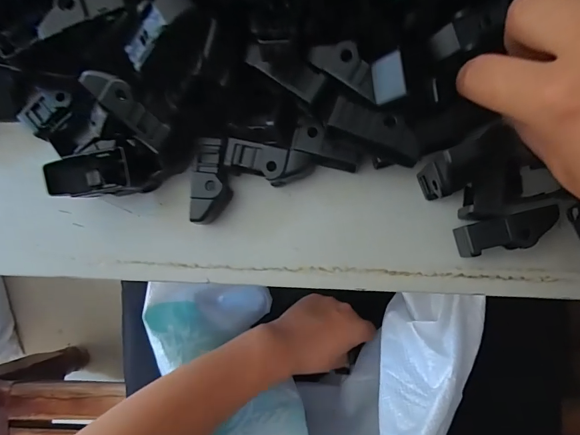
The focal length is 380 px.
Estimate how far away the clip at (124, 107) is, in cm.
19.0
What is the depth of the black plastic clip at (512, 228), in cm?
20.9
